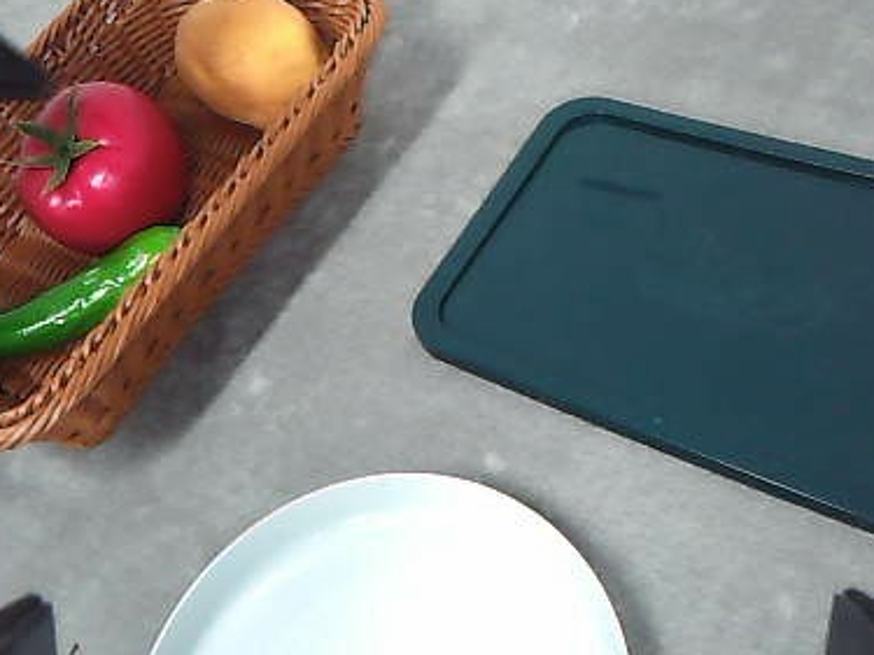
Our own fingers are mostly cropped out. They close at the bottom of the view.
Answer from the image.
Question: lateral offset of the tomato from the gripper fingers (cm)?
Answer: Left 15.8cm

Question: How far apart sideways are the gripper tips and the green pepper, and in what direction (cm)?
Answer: Left 17.6cm

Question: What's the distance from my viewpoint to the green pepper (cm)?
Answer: Approximately 49.0cm

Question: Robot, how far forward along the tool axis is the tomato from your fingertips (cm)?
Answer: Approximately 39.4cm

